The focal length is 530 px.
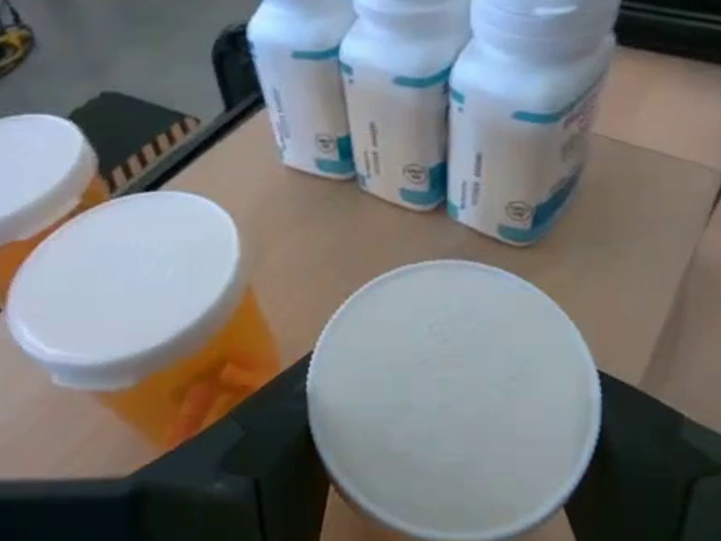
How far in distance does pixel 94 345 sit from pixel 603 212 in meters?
0.196

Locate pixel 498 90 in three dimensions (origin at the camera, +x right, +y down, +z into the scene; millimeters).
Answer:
(43, -56, 164)

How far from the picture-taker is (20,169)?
0.458 ft

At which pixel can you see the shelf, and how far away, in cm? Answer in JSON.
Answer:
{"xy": [648, 176], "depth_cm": 23.3}

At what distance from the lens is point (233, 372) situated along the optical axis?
12.3 cm

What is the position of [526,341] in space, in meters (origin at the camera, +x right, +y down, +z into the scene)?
(0.025, 0.011, 0.078)

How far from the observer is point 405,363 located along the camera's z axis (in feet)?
0.258

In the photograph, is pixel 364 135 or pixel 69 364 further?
pixel 364 135

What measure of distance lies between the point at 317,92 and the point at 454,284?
5.56 inches

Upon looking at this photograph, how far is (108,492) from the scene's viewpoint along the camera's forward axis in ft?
0.116

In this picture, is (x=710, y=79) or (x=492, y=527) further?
(x=710, y=79)

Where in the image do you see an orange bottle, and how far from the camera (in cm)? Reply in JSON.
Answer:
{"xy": [451, 409], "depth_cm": 7.4}

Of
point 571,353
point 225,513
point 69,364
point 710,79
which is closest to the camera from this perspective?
point 225,513

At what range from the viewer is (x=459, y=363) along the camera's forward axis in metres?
0.078

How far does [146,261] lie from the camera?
0.376 feet

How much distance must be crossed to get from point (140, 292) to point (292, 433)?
0.055 metres

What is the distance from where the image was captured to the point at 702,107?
1.223ft

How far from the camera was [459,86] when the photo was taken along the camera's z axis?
0.170 meters
